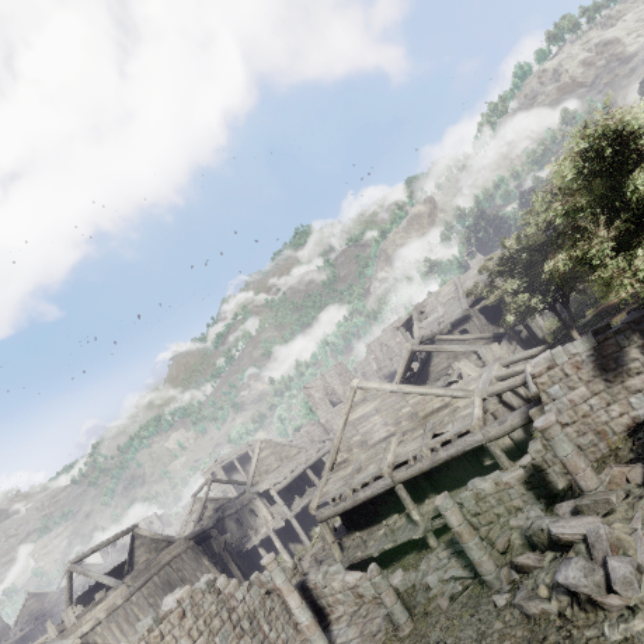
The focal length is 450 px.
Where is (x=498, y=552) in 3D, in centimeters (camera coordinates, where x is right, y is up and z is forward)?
(514, -675, 1251)

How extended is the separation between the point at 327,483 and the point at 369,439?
3142 millimetres

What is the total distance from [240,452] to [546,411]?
2003 inches

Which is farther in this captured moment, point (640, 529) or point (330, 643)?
point (330, 643)

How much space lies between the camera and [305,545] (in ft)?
109

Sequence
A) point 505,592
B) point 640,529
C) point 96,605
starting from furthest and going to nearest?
point 96,605 > point 505,592 > point 640,529

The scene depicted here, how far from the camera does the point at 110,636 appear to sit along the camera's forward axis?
22076 mm

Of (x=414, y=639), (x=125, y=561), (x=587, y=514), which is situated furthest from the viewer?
(x=125, y=561)

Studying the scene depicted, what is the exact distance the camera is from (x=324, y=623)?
660 inches

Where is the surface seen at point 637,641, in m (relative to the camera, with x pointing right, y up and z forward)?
(5.62, -5.72, 7.53)

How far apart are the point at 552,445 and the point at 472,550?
12.0ft

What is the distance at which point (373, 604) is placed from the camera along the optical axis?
16.1m

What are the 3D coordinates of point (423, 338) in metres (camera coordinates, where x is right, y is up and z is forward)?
(6.91, -1.36, 31.02)

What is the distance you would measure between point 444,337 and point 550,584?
23.4 m

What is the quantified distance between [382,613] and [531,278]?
782 inches

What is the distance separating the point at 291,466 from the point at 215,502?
15674mm

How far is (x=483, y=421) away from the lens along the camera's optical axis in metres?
16.7

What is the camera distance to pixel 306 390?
5467 cm

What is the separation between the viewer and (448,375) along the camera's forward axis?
29.9 metres

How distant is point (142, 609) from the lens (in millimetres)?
23955

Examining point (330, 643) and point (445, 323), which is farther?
point (445, 323)

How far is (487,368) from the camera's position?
72.8ft

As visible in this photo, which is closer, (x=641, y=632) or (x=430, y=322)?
(x=641, y=632)
